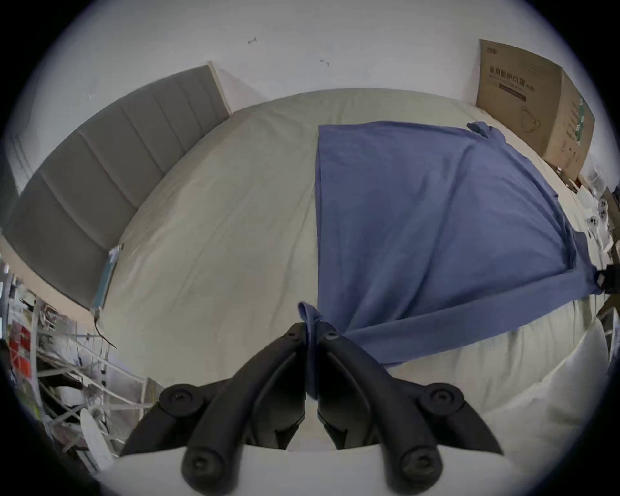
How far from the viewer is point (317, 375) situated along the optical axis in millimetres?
88

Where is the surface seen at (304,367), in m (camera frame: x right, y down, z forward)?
(-0.003, 0.066, 0.089)

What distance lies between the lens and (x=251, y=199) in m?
0.26

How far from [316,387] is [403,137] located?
1.400 ft

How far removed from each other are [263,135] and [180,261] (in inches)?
15.19

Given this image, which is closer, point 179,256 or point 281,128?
point 179,256

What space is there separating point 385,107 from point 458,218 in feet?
1.59

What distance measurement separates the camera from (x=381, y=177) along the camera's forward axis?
244 millimetres

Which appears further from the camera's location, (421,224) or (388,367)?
(421,224)

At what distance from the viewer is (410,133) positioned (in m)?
0.31

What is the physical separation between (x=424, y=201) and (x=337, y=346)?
0.22m

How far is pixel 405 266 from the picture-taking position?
0.555 feet

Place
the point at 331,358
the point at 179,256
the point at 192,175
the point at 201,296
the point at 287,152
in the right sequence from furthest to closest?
the point at 192,175
the point at 287,152
the point at 179,256
the point at 201,296
the point at 331,358

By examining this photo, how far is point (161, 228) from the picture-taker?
0.929ft

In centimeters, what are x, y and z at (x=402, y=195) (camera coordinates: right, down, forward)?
(12.4, -7.1, 22.0)

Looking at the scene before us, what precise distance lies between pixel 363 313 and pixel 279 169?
0.864ft

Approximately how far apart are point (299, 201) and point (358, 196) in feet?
0.26

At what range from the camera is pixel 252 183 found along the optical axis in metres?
0.29

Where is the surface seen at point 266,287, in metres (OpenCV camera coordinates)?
(-0.043, 0.039, 0.178)

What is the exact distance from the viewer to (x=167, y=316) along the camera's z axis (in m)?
0.17

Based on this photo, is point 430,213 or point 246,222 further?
point 246,222

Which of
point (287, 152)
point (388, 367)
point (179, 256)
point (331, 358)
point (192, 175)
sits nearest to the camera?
point (331, 358)

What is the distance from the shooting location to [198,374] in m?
0.13
